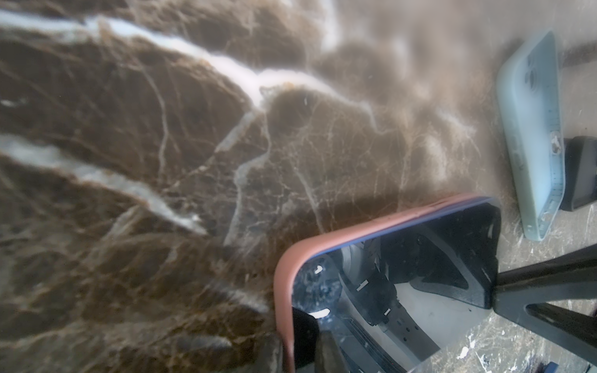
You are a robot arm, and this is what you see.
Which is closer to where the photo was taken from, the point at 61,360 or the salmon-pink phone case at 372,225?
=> point at 61,360
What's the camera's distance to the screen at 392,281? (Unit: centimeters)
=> 11.1
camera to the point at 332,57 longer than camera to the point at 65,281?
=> yes
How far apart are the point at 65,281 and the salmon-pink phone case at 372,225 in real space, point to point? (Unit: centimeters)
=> 9.7
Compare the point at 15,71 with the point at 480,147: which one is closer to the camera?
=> point at 15,71
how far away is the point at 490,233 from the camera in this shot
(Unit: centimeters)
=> 15.3
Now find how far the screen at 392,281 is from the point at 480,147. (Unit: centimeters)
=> 12.1
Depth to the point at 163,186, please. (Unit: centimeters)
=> 7.5
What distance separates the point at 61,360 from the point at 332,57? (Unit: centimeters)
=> 12.2
